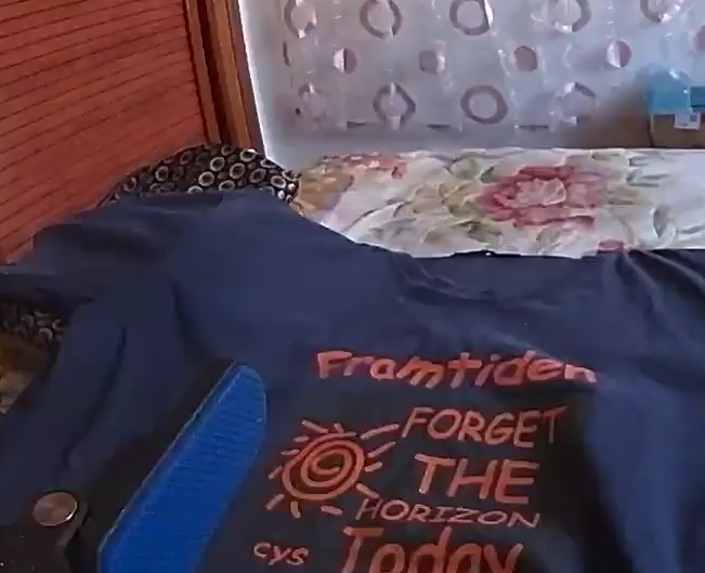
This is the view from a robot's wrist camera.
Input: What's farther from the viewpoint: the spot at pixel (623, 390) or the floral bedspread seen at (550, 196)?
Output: It's the floral bedspread seen at (550, 196).
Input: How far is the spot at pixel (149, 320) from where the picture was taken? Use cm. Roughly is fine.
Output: The spot at pixel (149, 320) sits about 47 centimeters away.
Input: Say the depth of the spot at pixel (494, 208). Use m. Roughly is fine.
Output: About 1.26 meters from the camera.
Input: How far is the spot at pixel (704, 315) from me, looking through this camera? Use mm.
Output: That's 394 millimeters.
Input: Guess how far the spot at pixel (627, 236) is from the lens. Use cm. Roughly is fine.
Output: Estimated at 105 centimeters.
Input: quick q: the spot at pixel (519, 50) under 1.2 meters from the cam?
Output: no
